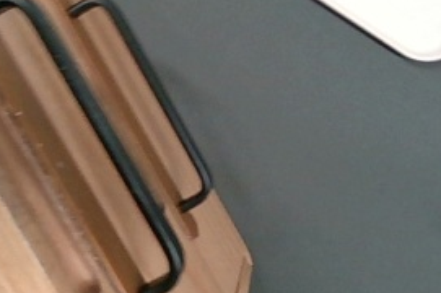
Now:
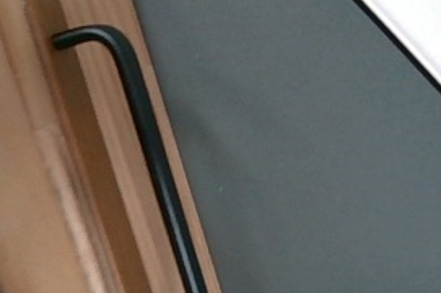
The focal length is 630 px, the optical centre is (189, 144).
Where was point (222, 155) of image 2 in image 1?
[191, 89]
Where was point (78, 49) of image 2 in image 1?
[84, 17]
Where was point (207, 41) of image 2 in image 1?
[162, 12]
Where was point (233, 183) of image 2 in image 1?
[203, 106]
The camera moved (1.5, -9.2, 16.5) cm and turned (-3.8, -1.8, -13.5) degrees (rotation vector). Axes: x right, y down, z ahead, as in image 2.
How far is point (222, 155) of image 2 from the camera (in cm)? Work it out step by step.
In image 1: (191, 89)
Lens distortion: small
Without the rotation = (191, 89) rotated by (3.8, 1.8, 13.5) degrees = (229, 51)
Disparity in y = 51 - 155 = -104 px
Pixels from centre = 51 - 144 = -93 px
Depth = (focal length * move down - pixels from centre * move ahead) / disparity = (630 * (-9.2) - (-93) * 16.5) / (-104) = (-5796 - (-1534.5)) / (-104) = -4261.5 / (-104) = 41.0 cm
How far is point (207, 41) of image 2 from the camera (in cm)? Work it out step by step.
In image 1: (162, 12)
Lens distortion: small
Without the rotation = (162, 12) rotated by (3.8, 1.8, 13.5) degrees = (218, -32)
Disparity in y = -32 - 41 = -73 px
Pixels from centre = -32 - 144 = -176 px
Depth = (focal length * move down - pixels from centre * move ahead) / disparity = (630 * (-9.2) - (-176) * 16.5) / (-73) = (-5796 - (-2904)) / (-73) = -2892 / (-73) = 39.6 cm
